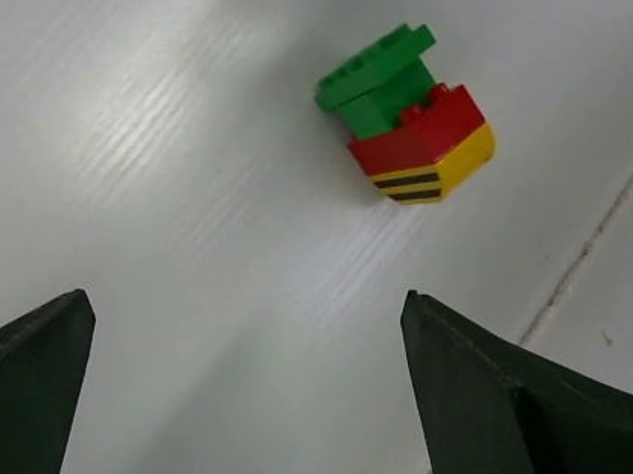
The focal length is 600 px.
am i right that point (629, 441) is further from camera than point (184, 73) No
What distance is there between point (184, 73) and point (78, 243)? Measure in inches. 3.6
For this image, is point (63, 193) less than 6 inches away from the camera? No
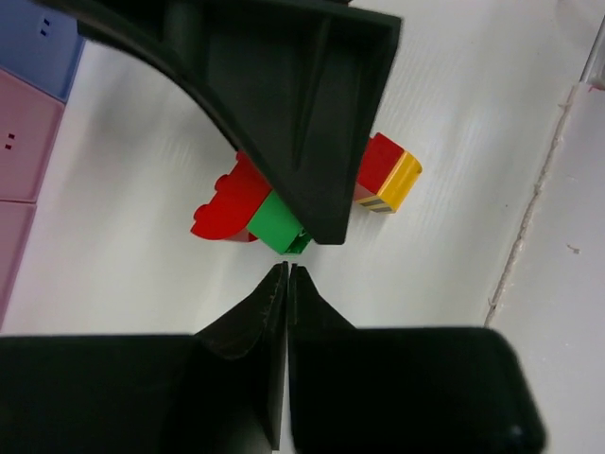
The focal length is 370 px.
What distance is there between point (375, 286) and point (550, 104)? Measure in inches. 7.7
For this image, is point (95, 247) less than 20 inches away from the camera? Yes
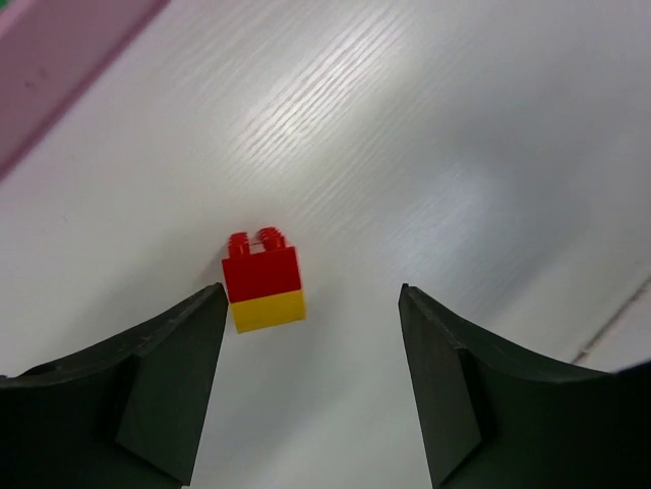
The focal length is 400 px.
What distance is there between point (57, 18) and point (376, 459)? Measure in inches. 11.2
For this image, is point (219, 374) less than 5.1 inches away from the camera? No
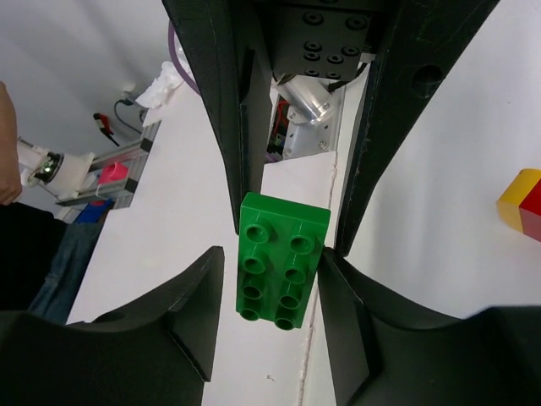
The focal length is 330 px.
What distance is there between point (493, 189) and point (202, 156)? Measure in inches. 19.1
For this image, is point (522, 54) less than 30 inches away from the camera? Yes
